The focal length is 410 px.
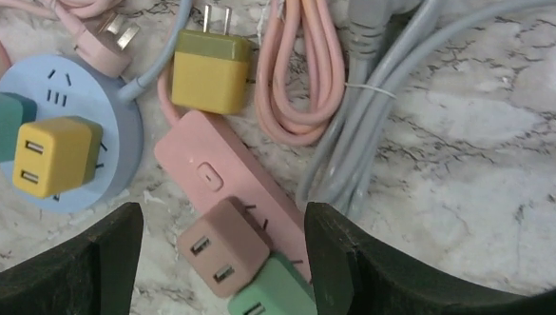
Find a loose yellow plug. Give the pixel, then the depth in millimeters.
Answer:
[212, 69], 234 millimeters

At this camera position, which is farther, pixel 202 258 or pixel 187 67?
pixel 187 67

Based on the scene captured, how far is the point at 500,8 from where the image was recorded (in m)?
0.216

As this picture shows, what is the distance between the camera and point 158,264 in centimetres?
29.7

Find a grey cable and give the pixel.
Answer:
[389, 71]

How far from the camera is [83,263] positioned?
8.8 centimetres

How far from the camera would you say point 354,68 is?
219 millimetres

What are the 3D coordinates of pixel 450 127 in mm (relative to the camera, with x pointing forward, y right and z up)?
(239, 96, 17)

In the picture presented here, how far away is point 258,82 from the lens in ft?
0.761

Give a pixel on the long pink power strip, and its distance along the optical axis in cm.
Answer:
[203,157], 24.4 cm

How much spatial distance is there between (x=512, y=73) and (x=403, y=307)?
20.5 cm

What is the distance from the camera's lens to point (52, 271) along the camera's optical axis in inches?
3.17

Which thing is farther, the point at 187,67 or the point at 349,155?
the point at 187,67

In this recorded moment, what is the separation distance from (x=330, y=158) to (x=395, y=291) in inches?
5.79

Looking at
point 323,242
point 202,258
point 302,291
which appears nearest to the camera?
point 323,242

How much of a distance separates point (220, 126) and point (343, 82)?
7.6 cm

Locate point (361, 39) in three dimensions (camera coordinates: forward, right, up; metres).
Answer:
(0.204, 0.040, 0.057)

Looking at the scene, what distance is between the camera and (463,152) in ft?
0.789

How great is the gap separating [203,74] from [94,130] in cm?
7.8

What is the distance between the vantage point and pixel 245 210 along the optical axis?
0.799 ft
